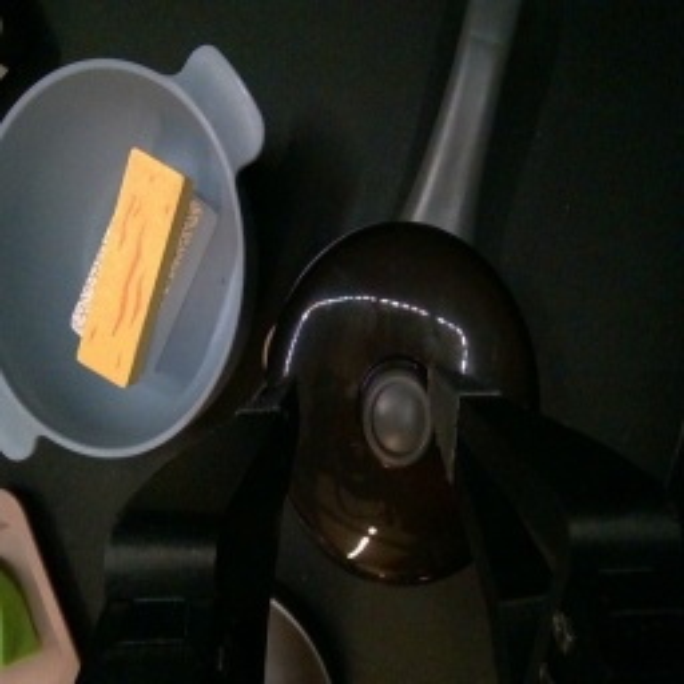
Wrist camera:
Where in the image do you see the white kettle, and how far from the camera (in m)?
not in view
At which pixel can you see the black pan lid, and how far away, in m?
(404, 402), 0.144 meters
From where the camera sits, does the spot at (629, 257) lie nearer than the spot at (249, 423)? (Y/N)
N
